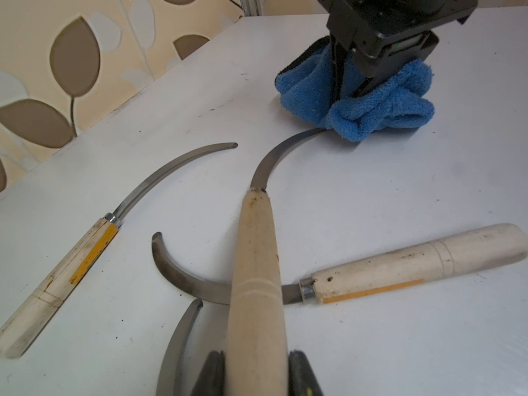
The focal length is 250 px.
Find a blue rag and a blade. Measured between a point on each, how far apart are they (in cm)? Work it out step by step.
Blue rag: pixel (393, 106), depth ≈ 22.1 cm
Blade: pixel (211, 291), depth ≈ 19.7 cm
Offset in the image plane ≈ 21.4 cm
Depth offset = 22.1 - 19.7 = 2.4 cm
Straight-line distance = √(offset in the image plane² + depth offset²) = √(21.4² + 2.4²) = 21.5 cm
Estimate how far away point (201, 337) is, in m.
0.181
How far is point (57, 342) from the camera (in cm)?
20.9
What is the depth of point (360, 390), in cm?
14.2
